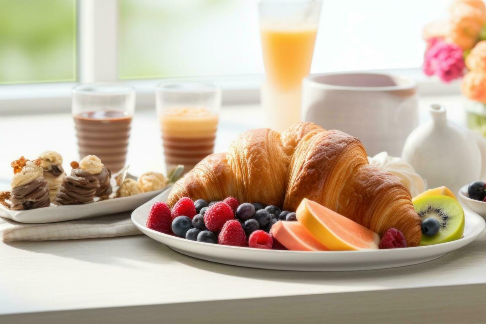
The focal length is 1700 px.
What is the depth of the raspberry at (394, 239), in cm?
124.0
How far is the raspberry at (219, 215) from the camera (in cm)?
124.7
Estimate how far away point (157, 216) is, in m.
1.27
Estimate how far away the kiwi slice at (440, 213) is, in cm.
128.4
